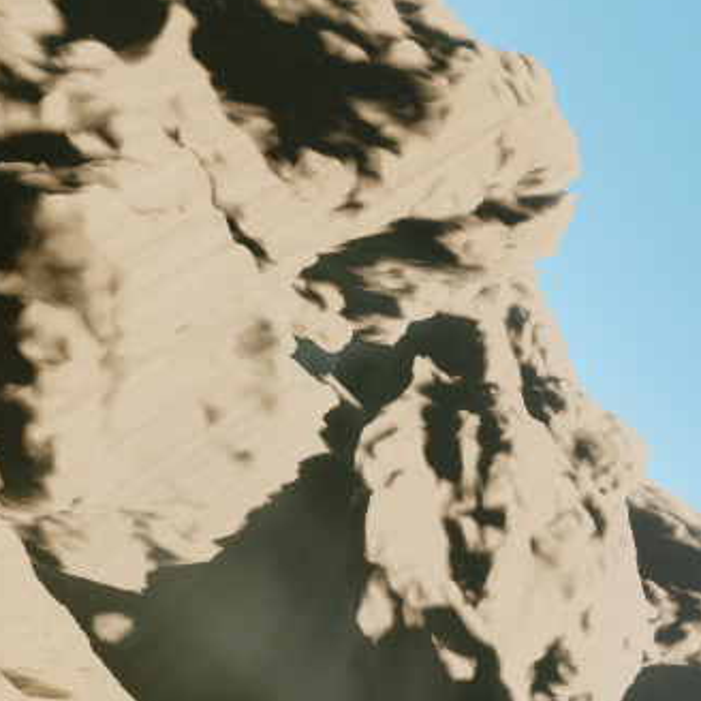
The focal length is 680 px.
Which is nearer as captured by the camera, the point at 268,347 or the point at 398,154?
the point at 268,347

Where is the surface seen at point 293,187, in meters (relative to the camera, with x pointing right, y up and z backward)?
(-2.47, 7.66, -33.90)

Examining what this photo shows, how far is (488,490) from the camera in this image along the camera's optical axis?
1685 inches

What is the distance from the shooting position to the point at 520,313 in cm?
6300

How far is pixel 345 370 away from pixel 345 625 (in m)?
25.4

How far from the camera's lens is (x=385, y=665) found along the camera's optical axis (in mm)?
33636

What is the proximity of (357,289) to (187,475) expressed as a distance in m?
19.7

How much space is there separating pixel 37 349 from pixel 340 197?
15613mm

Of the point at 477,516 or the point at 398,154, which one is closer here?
the point at 398,154

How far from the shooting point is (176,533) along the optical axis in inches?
1304

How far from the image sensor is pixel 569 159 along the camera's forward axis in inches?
1561

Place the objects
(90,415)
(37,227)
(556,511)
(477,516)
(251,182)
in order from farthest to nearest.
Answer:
(556,511), (477,516), (251,182), (90,415), (37,227)

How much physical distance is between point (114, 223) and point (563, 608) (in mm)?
32259

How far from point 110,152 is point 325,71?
1117 cm

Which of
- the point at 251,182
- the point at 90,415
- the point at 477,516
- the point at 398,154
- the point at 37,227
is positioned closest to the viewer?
the point at 37,227

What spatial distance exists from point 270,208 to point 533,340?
36.6m

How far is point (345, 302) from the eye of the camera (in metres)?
48.5

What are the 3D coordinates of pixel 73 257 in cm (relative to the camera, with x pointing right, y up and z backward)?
(-1000, 331, -2708)

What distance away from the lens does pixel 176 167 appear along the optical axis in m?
29.8

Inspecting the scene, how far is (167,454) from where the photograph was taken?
3220 centimetres

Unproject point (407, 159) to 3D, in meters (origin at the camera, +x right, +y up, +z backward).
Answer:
(3.00, 9.38, -34.74)

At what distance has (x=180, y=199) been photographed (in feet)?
95.0
